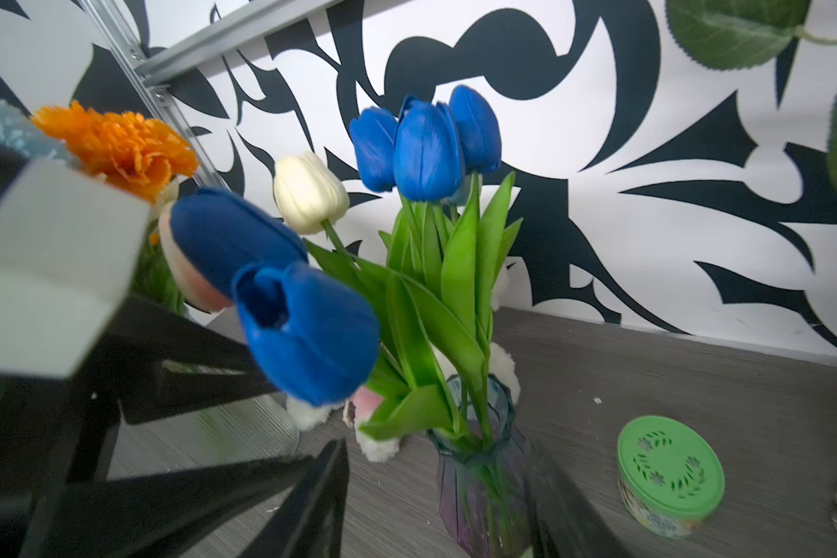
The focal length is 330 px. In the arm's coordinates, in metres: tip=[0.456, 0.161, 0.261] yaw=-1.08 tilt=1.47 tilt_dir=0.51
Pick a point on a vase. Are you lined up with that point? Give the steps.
Vase: pixel (481, 493)
Going straight down, the gripper lands: below the image
Offset right in the image ~ -0.016 m
Offset up in the image ~ 0.061 m
Image right, in the arm's axes = (cos(yaw), sin(yaw)) = (cos(-1.08), sin(-1.08)) = (0.471, -0.882)
Image up, in the arm's axes = (-sin(yaw), cos(yaw)) = (0.882, 0.471)
Move = offset right * image right + offset up * image up = -0.016 * (0.471, -0.882) + 0.061 * (0.882, 0.471) = (0.046, 0.043) m
Goal = tip + move = (0.456, 0.161) + (0.046, 0.043) = (0.502, 0.204) m
Distance to move = sqrt(0.046**2 + 0.043**2) = 0.063 m
Lined up (within 0.02 m)? 0.063 >= 0.02, so no
